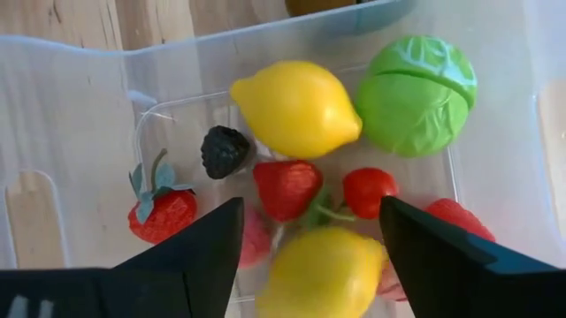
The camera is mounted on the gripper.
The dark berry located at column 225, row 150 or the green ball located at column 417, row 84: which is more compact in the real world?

The dark berry.

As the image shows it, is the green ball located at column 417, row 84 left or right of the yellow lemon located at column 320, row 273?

Right.

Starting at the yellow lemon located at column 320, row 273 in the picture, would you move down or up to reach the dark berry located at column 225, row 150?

Up.

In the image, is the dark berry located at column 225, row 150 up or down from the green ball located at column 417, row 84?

Down.

